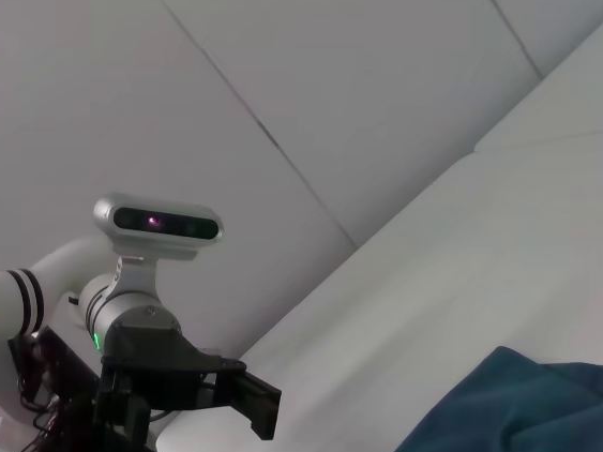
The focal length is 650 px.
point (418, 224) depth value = 84 centimetres
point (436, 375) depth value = 52 centimetres
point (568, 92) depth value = 87 centimetres
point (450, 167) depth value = 94 centimetres
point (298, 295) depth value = 97 centimetres
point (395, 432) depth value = 50 centimetres
